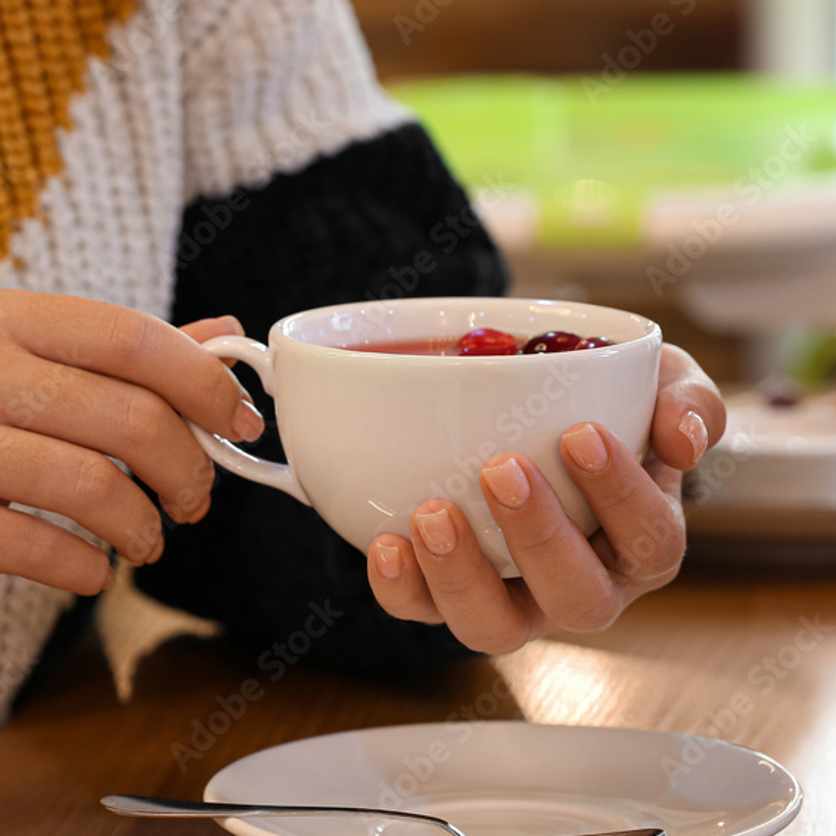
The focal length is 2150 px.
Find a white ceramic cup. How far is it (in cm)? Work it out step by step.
Location: (434, 409)
Endpoints: (195, 435), (655, 382)
Apparent size = √((655 - 195)² + (435 - 382)²) = 463 px
Physical size ≈ 11.8 cm
Depth = focal length · physical size / apparent size = 2150 · 11.8 / 463 = 54.8 cm
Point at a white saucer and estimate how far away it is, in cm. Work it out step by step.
Location: (509, 810)
Endpoints: (204, 796), (796, 810)
Apparent size = √((796 - 204)² + (810 - 796)²) = 592 px
Physical size ≈ 16.2 cm
Depth = focal length · physical size / apparent size = 2150 · 16.2 / 592 = 58.8 cm
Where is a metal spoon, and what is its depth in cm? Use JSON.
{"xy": [394, 814], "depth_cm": 57.4}
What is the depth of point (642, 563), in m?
0.58
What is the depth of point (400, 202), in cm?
80.8
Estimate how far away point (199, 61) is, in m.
0.80
